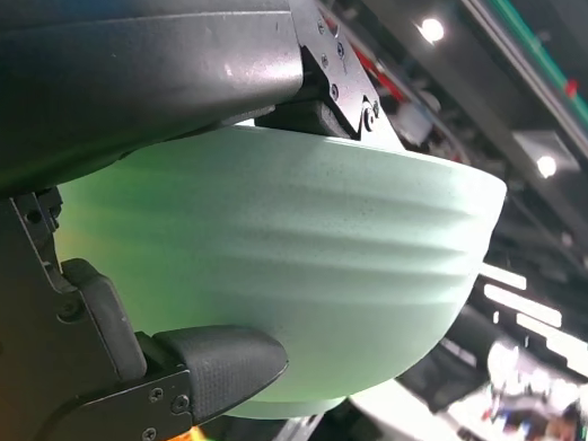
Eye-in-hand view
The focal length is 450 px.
How far is the point at (x=536, y=397) away from the point at (x=515, y=65)?
A) 2.46 meters
B) 3.49 meters
A
What is the true 3D distance from the point at (x=466, y=88) to the point at (x=437, y=55)?
A) 1.95 meters
B) 0.41 meters
C) 0.89 meters
D) 0.19 meters
B
So how far away from us is the point at (x=437, y=55) in this picture?
A) 3.96 meters
B) 6.93 meters
C) 2.26 meters
A
Please report the distance between the lens and the point at (x=536, y=397).
A) 2.07 meters
B) 1.31 meters
A
How far would I have to move to get from the point at (x=582, y=129) to the point at (x=576, y=317) in a straight line?
A) 1.24 meters
B) 2.62 meters
C) 5.54 meters
B
the depth at the point at (x=515, y=65)?
A) 7.23 meters
B) 15.78 meters
C) 3.31 meters
C
